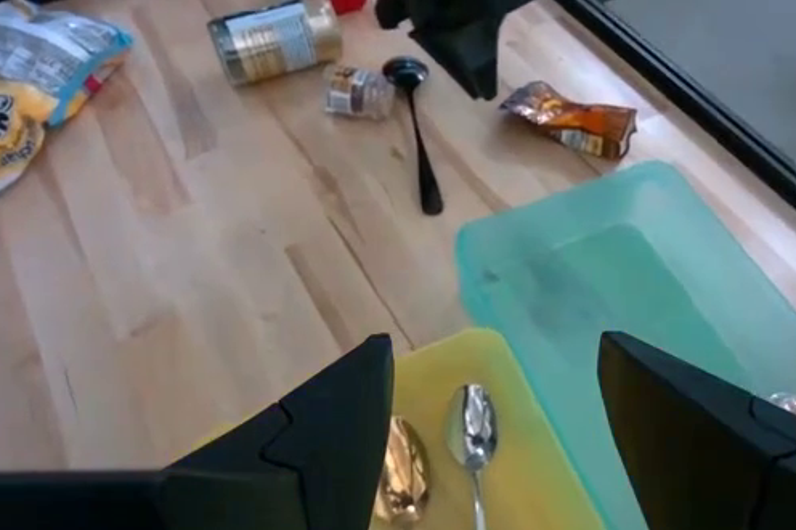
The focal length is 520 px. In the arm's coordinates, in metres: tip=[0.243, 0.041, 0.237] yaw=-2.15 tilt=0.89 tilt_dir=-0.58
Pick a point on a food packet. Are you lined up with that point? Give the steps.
Food packet: at (591, 126)
Spot straight below the gripper: (475, 506)
Offset right in the image: about 0.108 m
Offset up in the image: about 0.312 m
Image right, in the arm's axes = (cos(yaw), sin(yaw)) = (cos(-2.15), sin(-2.15)) = (-0.547, -0.837)
Image up, in the arm's axes = (-sin(yaw), cos(yaw)) = (0.837, -0.547)
Move = offset right * image right + offset up * image up = 0.108 * (-0.547, -0.837) + 0.312 * (0.837, -0.547) = (0.202, -0.261) m
Goal = tip + move = (0.243, 0.041) + (0.202, -0.261) = (0.445, -0.220) m
Distance to move = sqrt(0.202^2 + (-0.261)^2) = 0.330 m
Lined up (within 0.02 m)? 0.330 >= 0.02, so no
